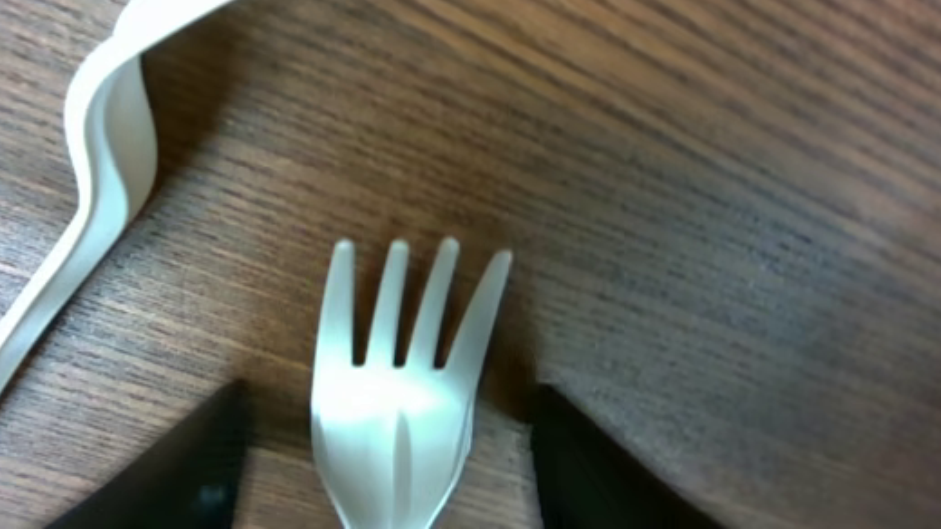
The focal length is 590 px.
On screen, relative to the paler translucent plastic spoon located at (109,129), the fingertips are lower.
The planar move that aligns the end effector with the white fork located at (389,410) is 0mm to the right and 2mm up.
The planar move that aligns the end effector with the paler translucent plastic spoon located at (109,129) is 34mm to the left and 49mm up.
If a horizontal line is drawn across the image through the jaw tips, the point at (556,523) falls below it.
